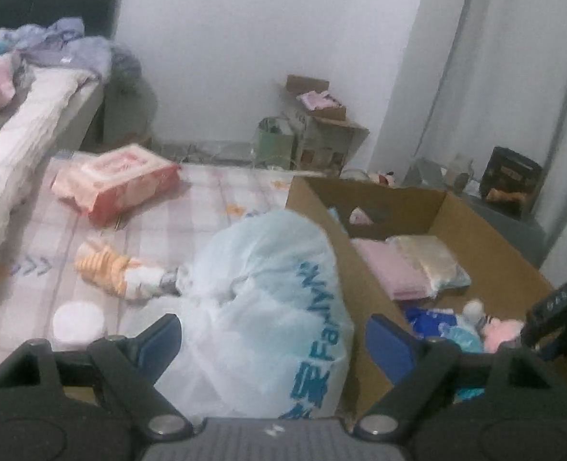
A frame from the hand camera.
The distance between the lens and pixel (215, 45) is 1.759 m.
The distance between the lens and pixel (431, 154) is 1.774 m.
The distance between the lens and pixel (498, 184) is 1.138 m.
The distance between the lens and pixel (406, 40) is 1.479 m.
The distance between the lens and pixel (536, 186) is 1.080 m.
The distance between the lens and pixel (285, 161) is 1.934 m.
